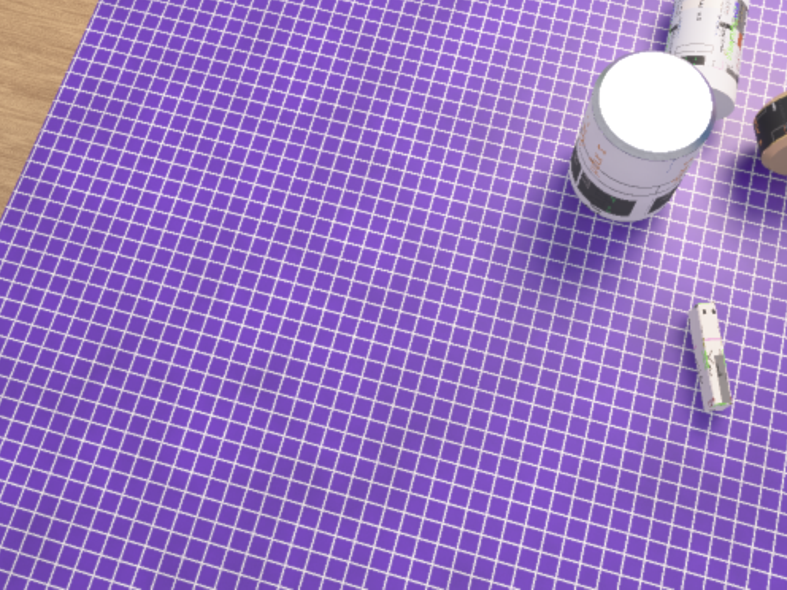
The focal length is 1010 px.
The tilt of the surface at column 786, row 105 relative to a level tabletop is 50 degrees.
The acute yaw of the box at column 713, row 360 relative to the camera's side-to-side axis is 87 degrees.
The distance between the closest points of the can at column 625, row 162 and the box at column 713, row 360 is 0.069 meters.
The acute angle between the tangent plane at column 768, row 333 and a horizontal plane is 0 degrees.
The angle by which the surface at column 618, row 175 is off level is 90 degrees.
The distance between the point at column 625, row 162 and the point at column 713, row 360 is 0.139 meters.
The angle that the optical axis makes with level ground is 73 degrees.
